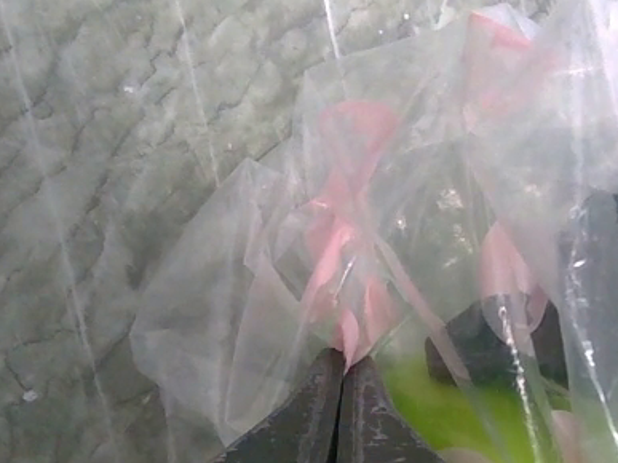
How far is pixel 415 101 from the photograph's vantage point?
0.598ft

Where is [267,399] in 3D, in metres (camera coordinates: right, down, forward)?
(-0.009, 0.039, 0.157)

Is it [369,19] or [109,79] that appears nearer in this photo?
[109,79]

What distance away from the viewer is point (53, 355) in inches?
5.47

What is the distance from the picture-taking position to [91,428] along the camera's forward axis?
143 mm

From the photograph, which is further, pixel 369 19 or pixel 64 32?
pixel 369 19

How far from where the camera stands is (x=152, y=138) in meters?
0.149

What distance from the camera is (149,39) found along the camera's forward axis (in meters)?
0.149

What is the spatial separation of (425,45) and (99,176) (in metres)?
0.095

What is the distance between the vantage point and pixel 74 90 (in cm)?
14.1

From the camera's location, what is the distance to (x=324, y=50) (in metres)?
0.173

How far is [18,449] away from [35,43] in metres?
0.077

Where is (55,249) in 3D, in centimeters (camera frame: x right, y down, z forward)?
(-4.9, 0.4, 13.9)

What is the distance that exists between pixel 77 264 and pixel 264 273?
41 mm

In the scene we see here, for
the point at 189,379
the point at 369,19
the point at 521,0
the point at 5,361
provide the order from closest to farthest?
the point at 5,361 < the point at 189,379 < the point at 369,19 < the point at 521,0

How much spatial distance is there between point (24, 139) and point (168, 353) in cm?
5.2

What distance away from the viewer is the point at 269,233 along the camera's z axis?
16.4 cm

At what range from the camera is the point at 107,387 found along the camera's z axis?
0.145m

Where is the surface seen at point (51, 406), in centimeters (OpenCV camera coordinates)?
(-5.0, 3.5, 13.9)

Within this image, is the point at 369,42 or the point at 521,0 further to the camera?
the point at 521,0

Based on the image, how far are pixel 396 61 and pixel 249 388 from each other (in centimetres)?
9.2

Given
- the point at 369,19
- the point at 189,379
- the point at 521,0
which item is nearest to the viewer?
the point at 189,379
